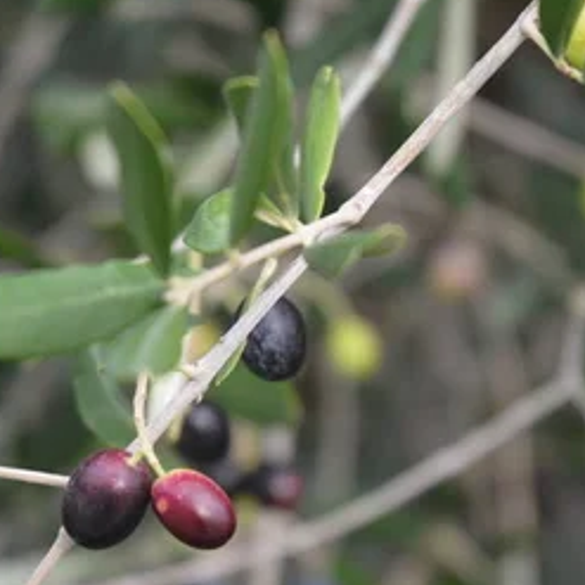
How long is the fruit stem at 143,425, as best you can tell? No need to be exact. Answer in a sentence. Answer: My estimate is 2 centimeters.
